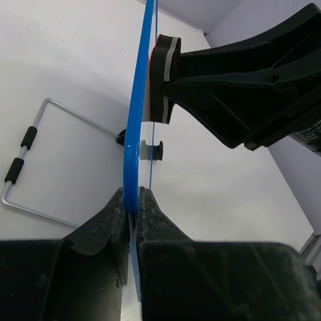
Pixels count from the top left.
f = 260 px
**need distance the spot at (x=84, y=128) to the spot at (x=269, y=137)
I need it in cm. Just the number.**
22.6

**Give me the direct distance from the spot at (x=210, y=141) to the spot at (x=92, y=171). I need it in cm. Just the number.**
31.0

**What's the distance from my viewpoint to the spot at (x=29, y=67), in cm? Just the number.**
32.3

**In this picture, how far from the camera is the spot at (x=265, y=199), in cm? Just the number.**
60.4

**how far is the spot at (x=29, y=67) from the spot at (x=265, y=199) in real life
I need it in cm. Just the number.**
53.3

**How far off is the spot at (x=92, y=171) from whoever took this picture, in cm? Just the number.**
31.5

